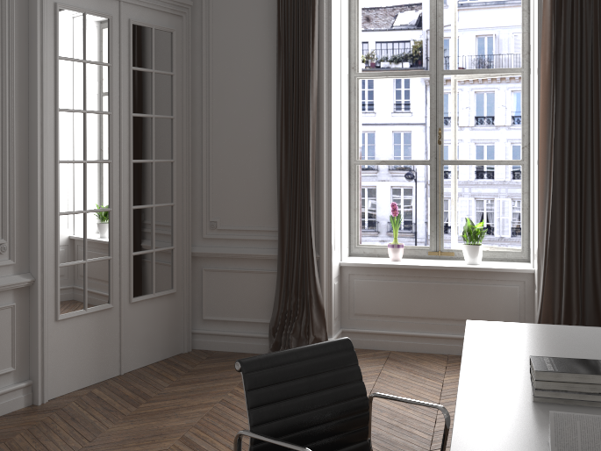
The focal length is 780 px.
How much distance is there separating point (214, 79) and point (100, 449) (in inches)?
120

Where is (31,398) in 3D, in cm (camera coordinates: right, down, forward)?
(-167, 107, 484)

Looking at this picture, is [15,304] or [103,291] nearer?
[15,304]

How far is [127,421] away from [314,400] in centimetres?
239

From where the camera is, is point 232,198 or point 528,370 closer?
point 528,370

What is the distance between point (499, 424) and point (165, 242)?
12.8ft

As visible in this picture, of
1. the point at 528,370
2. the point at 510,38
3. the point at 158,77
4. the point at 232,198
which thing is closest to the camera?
the point at 528,370

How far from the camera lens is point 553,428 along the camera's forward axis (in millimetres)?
2135

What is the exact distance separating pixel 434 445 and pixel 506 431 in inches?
80.5

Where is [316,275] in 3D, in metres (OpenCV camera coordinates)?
(0.12, 0.37, 5.89)

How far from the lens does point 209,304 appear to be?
6.22 m

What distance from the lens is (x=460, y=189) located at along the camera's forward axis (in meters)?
9.18

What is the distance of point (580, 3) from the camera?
17.5 ft

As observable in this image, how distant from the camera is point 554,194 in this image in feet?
17.9

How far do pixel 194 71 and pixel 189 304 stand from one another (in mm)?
1844

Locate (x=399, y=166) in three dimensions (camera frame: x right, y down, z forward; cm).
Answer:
(118, -71, 928)

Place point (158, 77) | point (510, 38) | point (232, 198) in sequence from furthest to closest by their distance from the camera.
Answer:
point (510, 38), point (232, 198), point (158, 77)

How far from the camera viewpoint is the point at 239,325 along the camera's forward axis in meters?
6.19

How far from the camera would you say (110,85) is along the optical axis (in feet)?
17.2

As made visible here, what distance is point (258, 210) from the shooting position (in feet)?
19.9

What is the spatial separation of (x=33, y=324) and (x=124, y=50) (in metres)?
1.97

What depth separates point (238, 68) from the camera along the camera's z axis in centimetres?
601

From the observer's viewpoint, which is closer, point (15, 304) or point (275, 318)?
point (15, 304)
